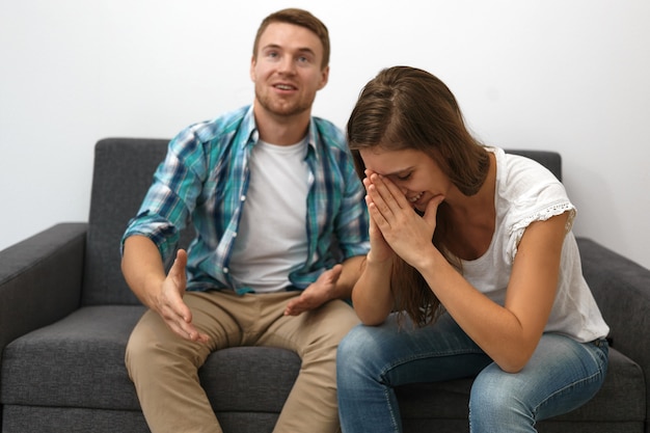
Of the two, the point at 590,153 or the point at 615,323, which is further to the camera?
the point at 590,153

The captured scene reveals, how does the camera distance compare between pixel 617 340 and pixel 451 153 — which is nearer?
pixel 451 153

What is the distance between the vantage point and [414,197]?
65.1 inches

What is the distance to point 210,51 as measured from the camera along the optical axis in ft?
8.84

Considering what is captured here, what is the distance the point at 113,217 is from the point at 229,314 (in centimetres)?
58

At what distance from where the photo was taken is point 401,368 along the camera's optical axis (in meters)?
1.77

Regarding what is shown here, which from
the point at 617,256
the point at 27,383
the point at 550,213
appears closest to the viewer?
the point at 550,213

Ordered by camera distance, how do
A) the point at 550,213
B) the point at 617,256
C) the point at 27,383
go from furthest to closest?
the point at 617,256
the point at 27,383
the point at 550,213

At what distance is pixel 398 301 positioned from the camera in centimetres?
180

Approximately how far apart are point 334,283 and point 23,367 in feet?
2.46

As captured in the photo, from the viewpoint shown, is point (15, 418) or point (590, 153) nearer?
point (15, 418)

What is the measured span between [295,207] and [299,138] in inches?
7.6

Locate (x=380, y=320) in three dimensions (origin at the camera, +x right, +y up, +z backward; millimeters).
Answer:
(120, -224, -1845)

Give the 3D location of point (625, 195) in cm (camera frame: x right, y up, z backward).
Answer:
(97, 7, -277)

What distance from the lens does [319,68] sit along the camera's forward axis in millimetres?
2301

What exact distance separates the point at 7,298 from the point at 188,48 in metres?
1.02

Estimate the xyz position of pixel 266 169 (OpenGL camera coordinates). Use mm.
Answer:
(-157, 125, -2281)

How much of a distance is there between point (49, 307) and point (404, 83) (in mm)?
1233

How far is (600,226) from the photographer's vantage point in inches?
110

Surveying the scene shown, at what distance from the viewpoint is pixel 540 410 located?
5.22 feet

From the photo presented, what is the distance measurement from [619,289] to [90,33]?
1758 mm

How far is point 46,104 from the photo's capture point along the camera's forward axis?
108 inches

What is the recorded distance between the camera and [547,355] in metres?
1.64
